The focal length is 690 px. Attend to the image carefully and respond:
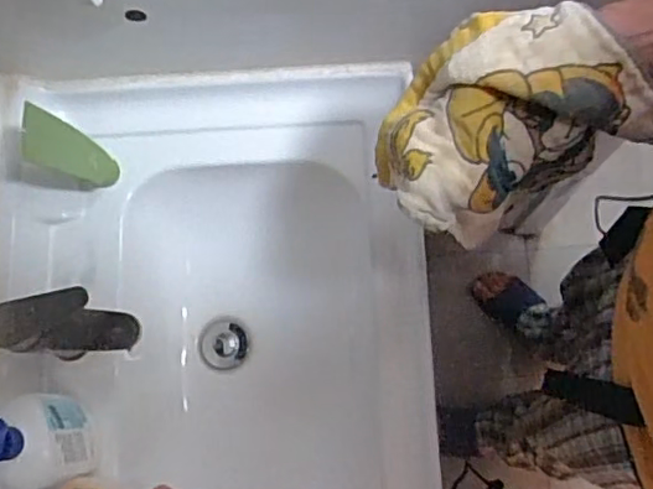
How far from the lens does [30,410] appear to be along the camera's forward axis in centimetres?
67.5

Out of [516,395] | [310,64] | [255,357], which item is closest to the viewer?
[310,64]

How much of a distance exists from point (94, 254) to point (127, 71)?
8.67 inches

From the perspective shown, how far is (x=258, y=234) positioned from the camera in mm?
868

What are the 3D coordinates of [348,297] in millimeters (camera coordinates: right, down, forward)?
(29, 67, 872)

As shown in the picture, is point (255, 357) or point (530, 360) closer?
point (255, 357)

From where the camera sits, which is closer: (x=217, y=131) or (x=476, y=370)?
(x=217, y=131)

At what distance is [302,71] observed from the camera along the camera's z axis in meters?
0.81

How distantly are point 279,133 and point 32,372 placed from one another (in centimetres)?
38.7

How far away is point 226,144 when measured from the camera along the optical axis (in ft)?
2.75

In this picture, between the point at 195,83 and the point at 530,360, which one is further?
the point at 530,360

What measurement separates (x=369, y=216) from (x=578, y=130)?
34.9 cm

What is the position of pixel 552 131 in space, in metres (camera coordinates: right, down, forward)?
(0.173, -0.086, 0.524)

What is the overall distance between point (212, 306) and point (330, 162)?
24.4 centimetres

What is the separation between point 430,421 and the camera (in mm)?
785

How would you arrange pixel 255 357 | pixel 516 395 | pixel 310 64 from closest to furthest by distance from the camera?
pixel 310 64, pixel 255 357, pixel 516 395

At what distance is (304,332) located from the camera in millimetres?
902

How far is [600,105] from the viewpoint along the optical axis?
501mm

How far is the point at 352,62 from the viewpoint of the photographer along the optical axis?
80.7 cm

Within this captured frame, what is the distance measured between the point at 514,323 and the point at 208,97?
3.052 feet

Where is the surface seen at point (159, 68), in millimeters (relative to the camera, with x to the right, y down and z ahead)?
(-192, -202, 807)

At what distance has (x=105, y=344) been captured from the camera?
0.68 m

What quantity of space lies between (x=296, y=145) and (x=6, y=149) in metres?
0.32
